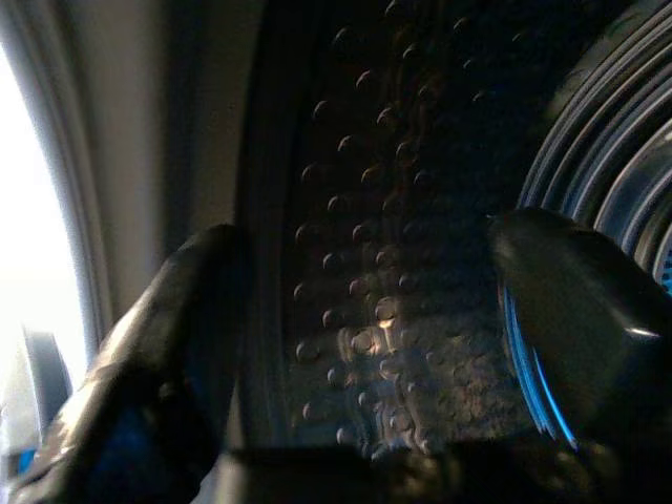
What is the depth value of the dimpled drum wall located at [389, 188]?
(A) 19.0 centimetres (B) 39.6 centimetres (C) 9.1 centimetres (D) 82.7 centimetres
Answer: B
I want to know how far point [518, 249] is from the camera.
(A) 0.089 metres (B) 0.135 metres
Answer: A
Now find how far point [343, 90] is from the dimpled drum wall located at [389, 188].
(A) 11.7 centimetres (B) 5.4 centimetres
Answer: A
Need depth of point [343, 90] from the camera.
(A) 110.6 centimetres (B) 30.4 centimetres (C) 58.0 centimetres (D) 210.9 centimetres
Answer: B
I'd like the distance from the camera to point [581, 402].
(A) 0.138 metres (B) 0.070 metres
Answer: B
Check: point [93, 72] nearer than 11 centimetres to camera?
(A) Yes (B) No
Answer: B
